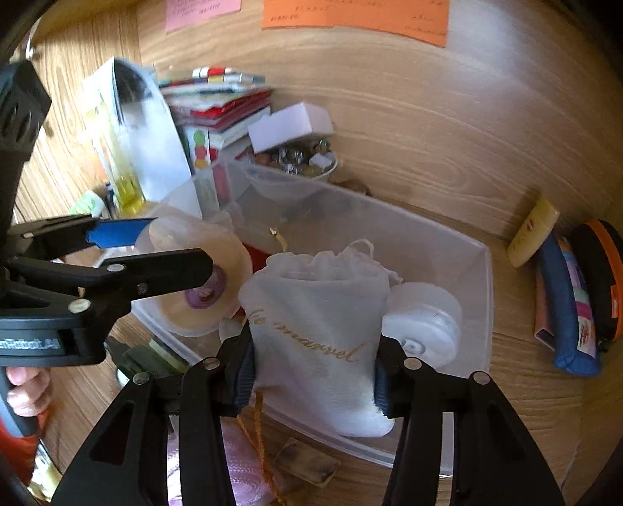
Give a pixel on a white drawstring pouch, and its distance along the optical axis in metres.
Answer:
(319,311), 0.093 metres

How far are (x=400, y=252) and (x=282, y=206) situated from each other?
0.390 ft

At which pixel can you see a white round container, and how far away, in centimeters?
(425, 323), 12.3 centimeters

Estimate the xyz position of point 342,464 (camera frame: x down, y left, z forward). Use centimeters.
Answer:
(14.0, -2.3, 11.8)

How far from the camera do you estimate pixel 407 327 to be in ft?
0.424

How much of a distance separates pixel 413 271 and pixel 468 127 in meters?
0.176

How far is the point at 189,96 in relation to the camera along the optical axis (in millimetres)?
185

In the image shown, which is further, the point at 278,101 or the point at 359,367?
the point at 278,101

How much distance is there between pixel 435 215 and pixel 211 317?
0.287m

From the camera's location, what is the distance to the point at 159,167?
0.232 m

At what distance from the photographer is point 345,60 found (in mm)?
194

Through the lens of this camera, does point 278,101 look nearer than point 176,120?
No

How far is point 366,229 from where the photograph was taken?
0.647ft

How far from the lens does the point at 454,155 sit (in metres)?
0.223

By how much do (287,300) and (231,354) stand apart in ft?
0.108

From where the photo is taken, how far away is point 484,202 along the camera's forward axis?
0.243m

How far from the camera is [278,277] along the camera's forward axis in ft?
0.364

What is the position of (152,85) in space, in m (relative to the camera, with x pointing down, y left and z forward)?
(-0.150, 0.136, 0.134)
